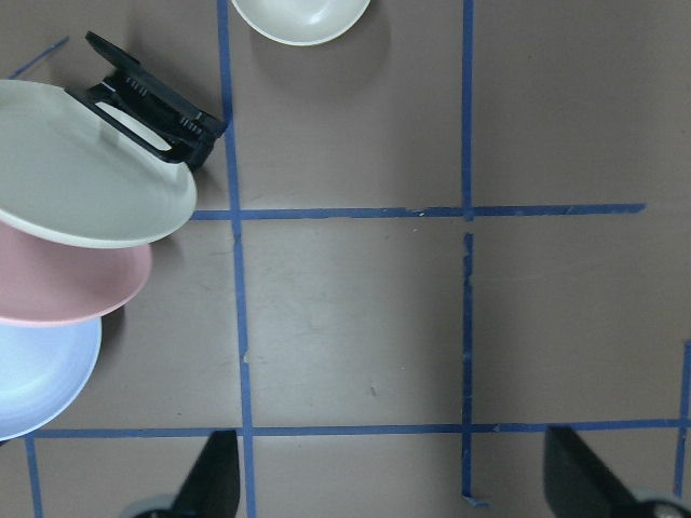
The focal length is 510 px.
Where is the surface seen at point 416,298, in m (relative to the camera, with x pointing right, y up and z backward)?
(0.067, -0.044, -0.543)

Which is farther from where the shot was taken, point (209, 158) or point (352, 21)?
point (209, 158)

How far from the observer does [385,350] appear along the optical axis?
552 mm

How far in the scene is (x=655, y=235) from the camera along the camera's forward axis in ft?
1.750

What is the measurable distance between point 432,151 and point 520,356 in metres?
0.245

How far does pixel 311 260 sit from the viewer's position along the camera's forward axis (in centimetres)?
53.4

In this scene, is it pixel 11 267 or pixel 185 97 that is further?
pixel 185 97

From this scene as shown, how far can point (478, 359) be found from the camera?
0.556 meters

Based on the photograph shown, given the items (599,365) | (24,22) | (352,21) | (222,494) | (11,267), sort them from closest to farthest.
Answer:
1. (222,494)
2. (11,267)
3. (352,21)
4. (24,22)
5. (599,365)

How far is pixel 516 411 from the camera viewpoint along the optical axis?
567 mm

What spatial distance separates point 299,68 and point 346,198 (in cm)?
13.5

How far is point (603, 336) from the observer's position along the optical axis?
55.4 centimetres

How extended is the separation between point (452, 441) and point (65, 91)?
0.531 metres

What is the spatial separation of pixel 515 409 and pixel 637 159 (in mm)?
298

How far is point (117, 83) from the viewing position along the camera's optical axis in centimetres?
46.6

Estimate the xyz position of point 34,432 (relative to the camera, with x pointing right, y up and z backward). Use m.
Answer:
(-0.358, -0.195, -0.562)

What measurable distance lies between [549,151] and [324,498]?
1.497 feet

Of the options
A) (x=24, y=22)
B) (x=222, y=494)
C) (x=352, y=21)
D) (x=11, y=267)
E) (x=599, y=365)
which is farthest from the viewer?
(x=599, y=365)

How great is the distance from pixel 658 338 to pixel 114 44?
644 millimetres

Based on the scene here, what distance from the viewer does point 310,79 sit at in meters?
0.501

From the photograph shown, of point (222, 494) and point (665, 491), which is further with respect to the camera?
point (665, 491)

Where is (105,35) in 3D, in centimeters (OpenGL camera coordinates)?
(-24.2, 21.7, -48.9)

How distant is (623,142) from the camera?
1.696ft
